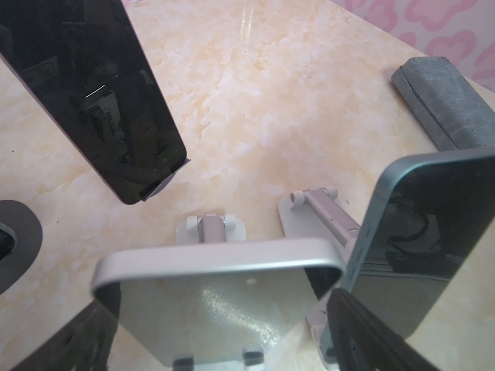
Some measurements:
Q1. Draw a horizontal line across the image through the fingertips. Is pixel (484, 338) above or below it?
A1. below

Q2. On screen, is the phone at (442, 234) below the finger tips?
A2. no

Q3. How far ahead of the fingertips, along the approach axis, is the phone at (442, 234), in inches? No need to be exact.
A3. 1 in

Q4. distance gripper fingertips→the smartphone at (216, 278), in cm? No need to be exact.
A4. 5 cm

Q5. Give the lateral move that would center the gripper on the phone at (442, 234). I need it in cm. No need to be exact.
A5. right by 11 cm

